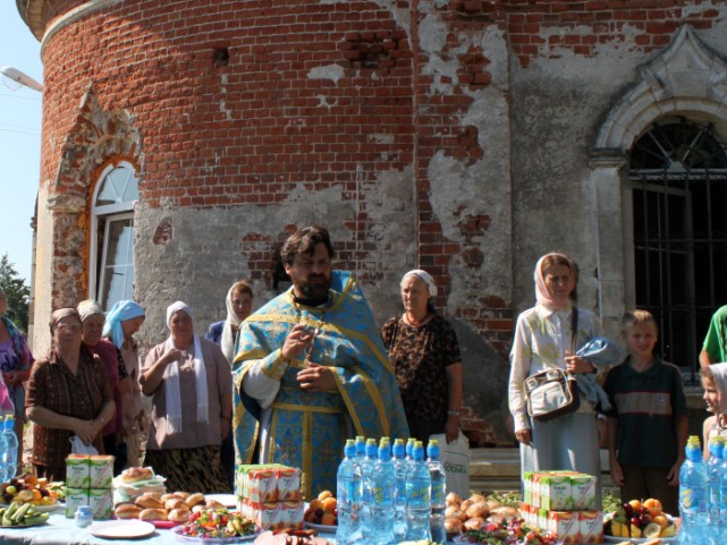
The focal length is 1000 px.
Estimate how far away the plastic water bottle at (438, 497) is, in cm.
350.2
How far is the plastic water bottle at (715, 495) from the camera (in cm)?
327.6
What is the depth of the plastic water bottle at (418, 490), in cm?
338.9
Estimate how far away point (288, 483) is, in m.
3.62
